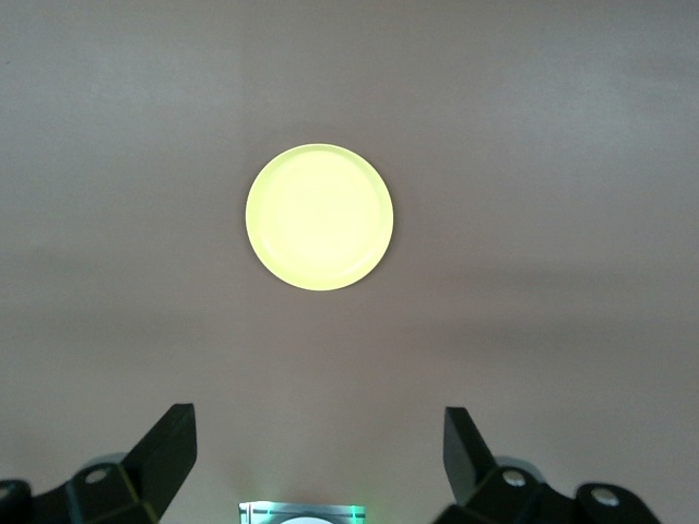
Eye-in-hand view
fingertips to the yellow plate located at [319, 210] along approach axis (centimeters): 39.2
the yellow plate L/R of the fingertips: left
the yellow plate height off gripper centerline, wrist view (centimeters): up by 8.4
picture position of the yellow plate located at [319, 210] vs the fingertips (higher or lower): higher
